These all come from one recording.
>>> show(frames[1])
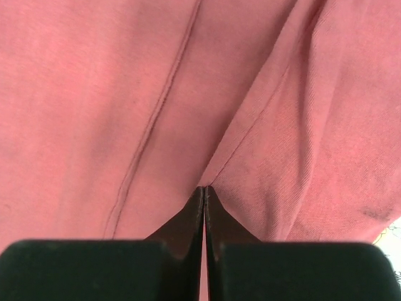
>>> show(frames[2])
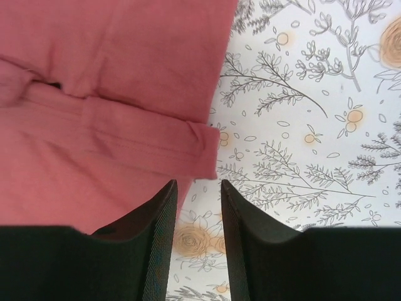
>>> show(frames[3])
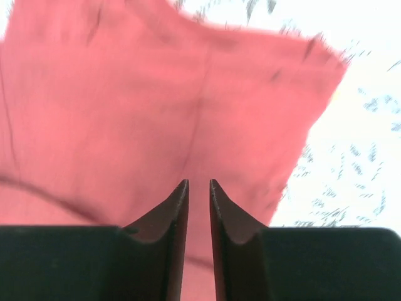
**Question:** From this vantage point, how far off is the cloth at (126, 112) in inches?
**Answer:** 7.7

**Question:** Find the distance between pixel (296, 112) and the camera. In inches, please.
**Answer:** 7.9

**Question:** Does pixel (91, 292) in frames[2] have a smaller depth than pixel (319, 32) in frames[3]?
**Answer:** yes

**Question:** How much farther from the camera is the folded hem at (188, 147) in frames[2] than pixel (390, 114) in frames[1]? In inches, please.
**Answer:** 2.6

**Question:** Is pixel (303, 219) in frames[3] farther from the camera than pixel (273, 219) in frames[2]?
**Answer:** yes

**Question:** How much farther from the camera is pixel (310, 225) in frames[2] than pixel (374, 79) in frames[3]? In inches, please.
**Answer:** 1.9

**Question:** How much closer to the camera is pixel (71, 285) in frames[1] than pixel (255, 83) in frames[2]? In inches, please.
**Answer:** 7.0

